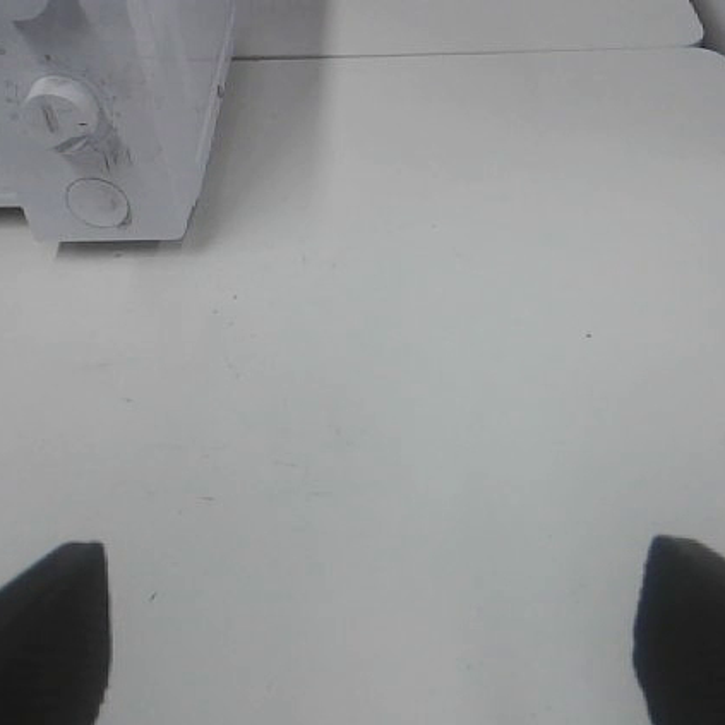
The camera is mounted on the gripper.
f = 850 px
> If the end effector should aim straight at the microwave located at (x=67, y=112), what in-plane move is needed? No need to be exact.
15 cm left, 4 cm up
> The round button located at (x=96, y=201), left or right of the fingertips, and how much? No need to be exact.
15 cm left
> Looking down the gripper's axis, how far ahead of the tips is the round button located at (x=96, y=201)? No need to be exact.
Approximately 41 cm
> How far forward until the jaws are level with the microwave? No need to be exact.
Approximately 36 cm
